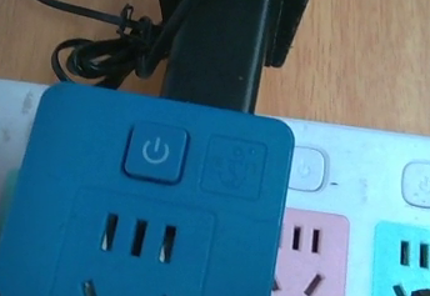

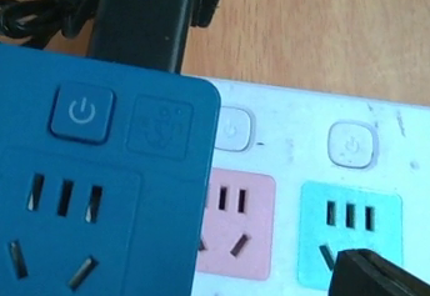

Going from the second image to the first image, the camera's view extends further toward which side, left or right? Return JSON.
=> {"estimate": "left"}
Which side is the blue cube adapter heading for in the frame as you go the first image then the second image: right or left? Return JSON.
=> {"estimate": "left"}
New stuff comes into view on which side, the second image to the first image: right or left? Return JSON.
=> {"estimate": "left"}
